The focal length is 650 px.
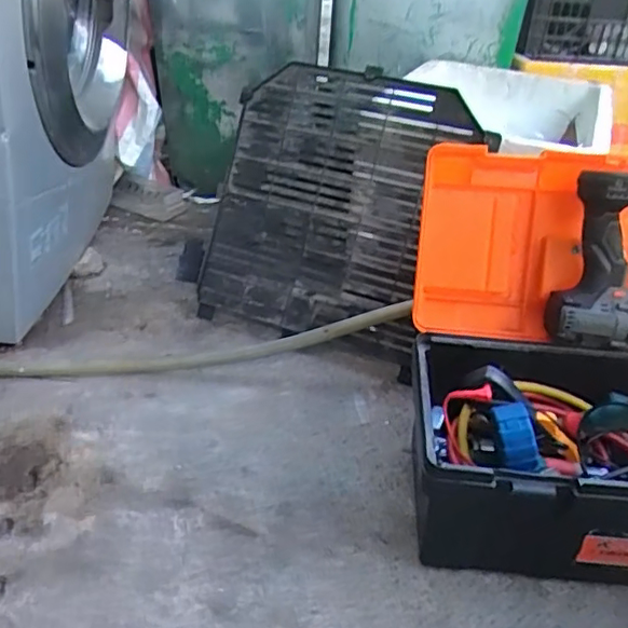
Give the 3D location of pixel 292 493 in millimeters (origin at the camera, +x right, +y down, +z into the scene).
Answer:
(-25, 216, 777)

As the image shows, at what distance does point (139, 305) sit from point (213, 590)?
584 mm

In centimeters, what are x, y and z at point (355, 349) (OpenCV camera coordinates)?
(6.6, 5.5, 102.4)

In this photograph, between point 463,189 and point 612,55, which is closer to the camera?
point 463,189

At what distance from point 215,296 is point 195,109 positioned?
57.4 centimetres

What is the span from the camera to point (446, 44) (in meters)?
1.491

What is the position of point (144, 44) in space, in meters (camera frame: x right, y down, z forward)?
(-0.397, -0.628, 1.511)

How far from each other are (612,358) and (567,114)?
0.795 m

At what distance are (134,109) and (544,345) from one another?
107.5 cm

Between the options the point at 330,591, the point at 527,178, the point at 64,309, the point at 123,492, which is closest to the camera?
the point at 330,591

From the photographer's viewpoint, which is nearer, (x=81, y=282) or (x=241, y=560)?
(x=241, y=560)

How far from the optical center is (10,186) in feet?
2.878

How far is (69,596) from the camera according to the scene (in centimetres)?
64.8

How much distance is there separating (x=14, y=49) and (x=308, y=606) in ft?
2.440

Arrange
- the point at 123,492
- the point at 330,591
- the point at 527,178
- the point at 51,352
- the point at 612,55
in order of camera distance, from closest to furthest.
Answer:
the point at 330,591 < the point at 123,492 < the point at 527,178 < the point at 51,352 < the point at 612,55

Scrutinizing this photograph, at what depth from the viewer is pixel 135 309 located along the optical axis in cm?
111.2

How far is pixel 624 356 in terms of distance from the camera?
78.5cm

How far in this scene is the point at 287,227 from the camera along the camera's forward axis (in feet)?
3.583

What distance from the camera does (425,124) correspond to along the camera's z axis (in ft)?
3.302

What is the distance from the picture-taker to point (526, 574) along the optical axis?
0.696 metres

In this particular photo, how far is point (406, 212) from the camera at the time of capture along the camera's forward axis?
0.997 metres

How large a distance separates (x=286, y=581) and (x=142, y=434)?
0.279 m

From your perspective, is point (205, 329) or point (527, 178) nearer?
point (527, 178)
